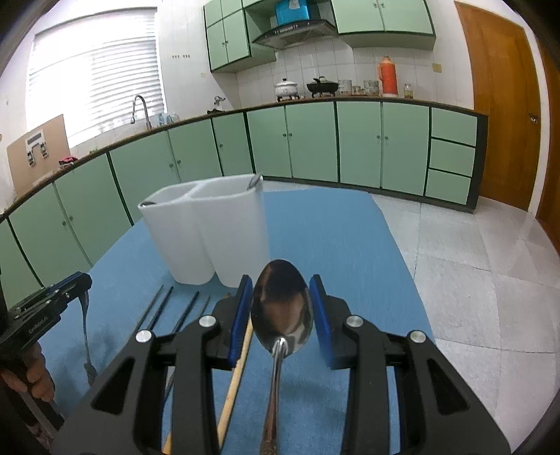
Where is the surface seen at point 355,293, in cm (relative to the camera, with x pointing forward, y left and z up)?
(22.5, -8.3, -7.1)

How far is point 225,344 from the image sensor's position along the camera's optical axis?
0.236 feet

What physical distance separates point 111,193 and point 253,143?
1413 mm

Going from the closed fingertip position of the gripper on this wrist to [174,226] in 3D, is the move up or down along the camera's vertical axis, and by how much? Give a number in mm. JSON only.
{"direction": "up", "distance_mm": 41}

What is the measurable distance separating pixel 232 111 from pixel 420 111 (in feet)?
5.212

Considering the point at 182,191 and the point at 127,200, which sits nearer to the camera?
the point at 182,191

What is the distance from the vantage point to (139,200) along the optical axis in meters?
1.252

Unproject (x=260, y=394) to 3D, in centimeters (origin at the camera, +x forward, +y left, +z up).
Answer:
(14.1, 1.8, -13.8)

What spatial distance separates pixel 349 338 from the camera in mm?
72

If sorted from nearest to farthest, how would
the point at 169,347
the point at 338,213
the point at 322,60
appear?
the point at 169,347 < the point at 338,213 < the point at 322,60

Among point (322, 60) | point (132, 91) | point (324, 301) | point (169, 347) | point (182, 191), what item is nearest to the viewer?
point (169, 347)

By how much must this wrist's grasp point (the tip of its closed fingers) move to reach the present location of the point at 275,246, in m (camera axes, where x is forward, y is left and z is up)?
(0.191, 0.010, 0.012)

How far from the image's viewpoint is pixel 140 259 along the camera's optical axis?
329mm

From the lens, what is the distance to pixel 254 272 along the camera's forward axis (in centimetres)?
24.5

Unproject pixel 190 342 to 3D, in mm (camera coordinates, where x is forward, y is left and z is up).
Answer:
(66, 33, -41)

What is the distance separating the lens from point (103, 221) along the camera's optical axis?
105.0 cm

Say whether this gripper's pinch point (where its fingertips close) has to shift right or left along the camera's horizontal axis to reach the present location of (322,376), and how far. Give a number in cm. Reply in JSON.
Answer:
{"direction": "right", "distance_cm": 3.4}

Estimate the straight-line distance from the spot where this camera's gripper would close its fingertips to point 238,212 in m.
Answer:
0.099

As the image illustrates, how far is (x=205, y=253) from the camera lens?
0.818ft

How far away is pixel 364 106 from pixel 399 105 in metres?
0.260

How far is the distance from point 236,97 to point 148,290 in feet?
9.015

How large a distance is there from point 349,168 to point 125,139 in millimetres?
1686

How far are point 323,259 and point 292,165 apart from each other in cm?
175.8

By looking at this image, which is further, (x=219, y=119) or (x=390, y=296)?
(x=219, y=119)

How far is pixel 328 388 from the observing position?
14.0 centimetres

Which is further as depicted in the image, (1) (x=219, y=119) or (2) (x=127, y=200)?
(1) (x=219, y=119)

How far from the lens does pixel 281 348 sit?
0.091 metres
